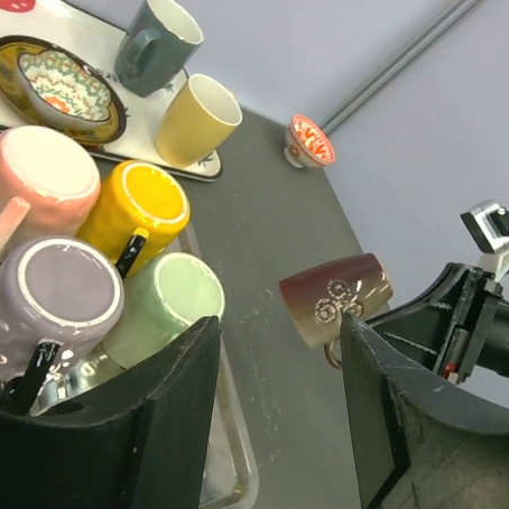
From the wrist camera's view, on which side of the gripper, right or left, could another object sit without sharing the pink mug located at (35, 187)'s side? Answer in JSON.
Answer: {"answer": "right"}
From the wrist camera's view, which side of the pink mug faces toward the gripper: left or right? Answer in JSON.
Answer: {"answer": "right"}
